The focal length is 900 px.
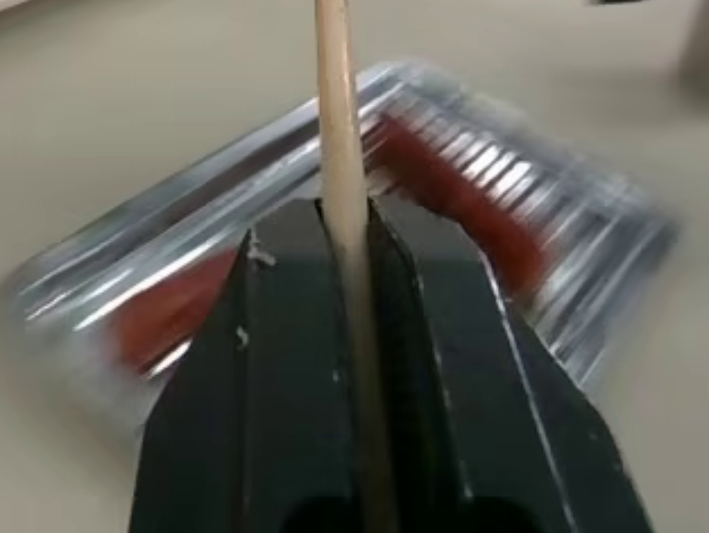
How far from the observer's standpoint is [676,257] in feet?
1.05

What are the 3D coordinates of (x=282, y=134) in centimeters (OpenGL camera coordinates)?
(-2.7, 4.6, -31.2)

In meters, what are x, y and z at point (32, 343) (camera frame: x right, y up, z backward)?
(-0.080, -0.019, -0.216)

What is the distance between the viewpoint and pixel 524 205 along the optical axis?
322mm

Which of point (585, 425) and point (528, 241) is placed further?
point (528, 241)

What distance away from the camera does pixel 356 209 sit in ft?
0.31

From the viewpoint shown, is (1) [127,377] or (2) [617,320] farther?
(2) [617,320]

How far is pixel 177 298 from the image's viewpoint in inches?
9.00

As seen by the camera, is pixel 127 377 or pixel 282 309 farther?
pixel 127 377

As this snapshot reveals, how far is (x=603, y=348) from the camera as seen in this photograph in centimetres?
27.2

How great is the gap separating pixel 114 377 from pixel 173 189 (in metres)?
0.08

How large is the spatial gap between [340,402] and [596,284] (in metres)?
0.24

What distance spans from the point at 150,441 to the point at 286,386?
0.41 inches

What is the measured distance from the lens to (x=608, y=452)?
0.217 feet

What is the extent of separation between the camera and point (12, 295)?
22.7cm

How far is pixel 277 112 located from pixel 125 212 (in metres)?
0.09

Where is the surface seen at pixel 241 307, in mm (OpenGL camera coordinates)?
(-9, -3, -72)

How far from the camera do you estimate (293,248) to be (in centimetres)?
7.8

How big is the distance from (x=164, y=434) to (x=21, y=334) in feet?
0.55

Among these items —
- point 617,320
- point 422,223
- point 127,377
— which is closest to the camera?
point 422,223

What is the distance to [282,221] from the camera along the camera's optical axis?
85mm

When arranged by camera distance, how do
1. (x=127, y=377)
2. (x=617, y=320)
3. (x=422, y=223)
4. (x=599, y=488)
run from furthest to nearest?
(x=617, y=320), (x=127, y=377), (x=422, y=223), (x=599, y=488)

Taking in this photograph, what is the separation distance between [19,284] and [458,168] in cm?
16.1
